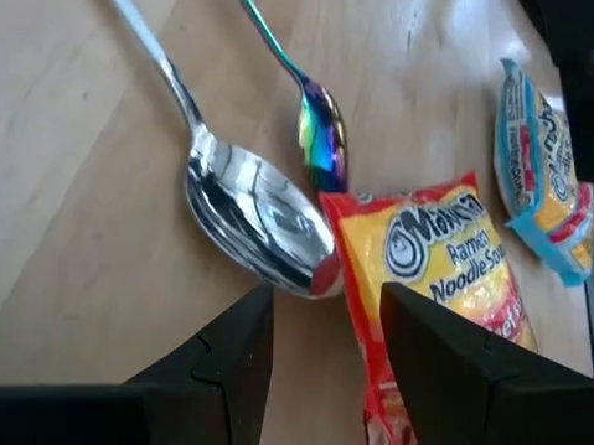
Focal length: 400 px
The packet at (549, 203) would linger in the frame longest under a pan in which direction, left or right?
right
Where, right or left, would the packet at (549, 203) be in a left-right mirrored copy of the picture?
left
